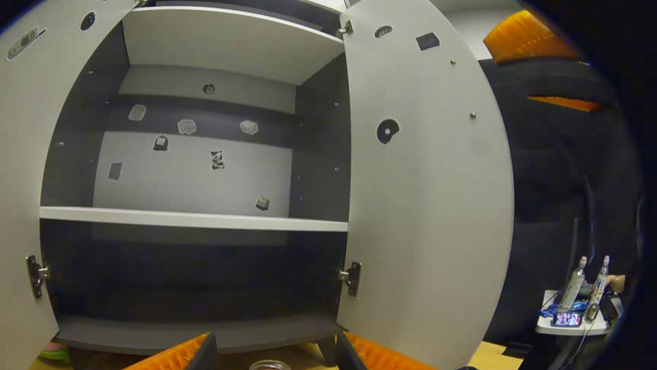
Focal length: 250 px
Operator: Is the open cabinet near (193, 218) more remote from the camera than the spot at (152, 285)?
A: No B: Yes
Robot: A
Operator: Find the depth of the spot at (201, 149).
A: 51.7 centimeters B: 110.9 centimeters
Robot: A
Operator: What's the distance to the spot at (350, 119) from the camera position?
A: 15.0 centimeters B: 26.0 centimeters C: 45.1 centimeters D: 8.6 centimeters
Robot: C
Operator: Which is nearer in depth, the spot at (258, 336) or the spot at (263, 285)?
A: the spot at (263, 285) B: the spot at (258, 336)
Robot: B
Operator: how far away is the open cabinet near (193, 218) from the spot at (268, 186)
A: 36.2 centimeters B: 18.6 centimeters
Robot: A
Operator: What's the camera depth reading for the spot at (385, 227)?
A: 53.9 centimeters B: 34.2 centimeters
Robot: B
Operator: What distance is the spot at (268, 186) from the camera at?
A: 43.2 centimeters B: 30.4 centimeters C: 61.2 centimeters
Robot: C
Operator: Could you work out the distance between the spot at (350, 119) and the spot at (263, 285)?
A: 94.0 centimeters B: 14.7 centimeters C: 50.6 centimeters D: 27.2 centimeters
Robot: C
